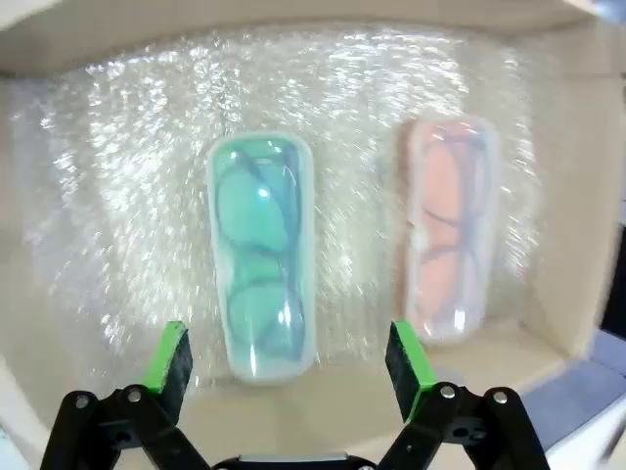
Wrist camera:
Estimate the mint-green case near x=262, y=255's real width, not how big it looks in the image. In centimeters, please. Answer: 6.3 centimeters
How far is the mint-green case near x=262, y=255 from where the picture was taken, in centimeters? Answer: 20.1 centimeters
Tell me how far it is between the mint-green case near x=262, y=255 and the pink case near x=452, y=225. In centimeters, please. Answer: 12.2 centimeters
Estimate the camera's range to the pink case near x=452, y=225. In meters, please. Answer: 0.218 meters
